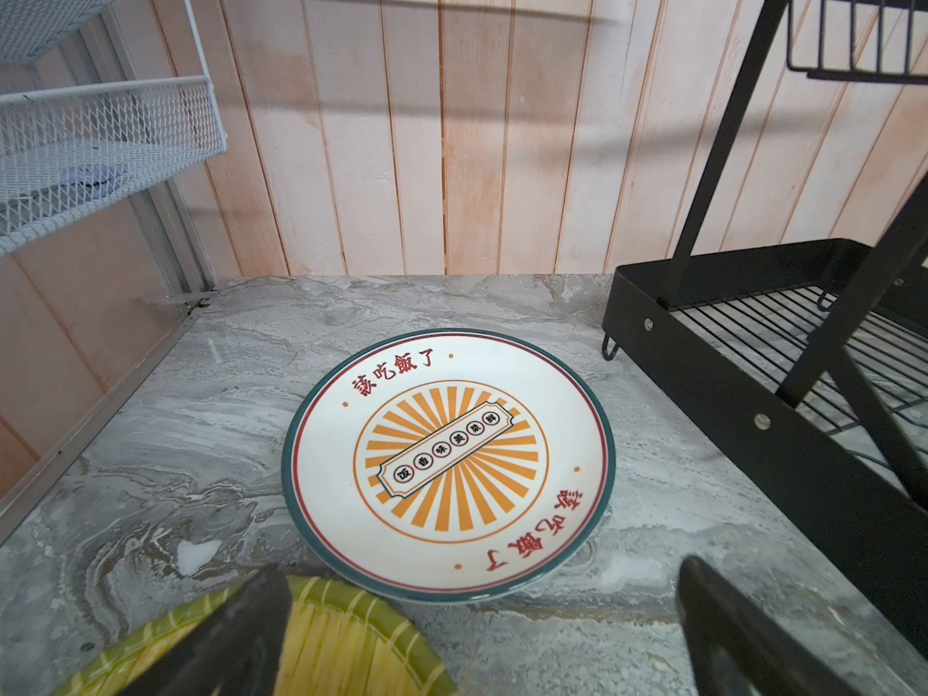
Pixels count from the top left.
What is the current distance between the fingertips and the plate @ (449, 467)? Reply in plain English.
=> The plate @ (449, 467) is located 15.0 cm from the end effector's fingertips.
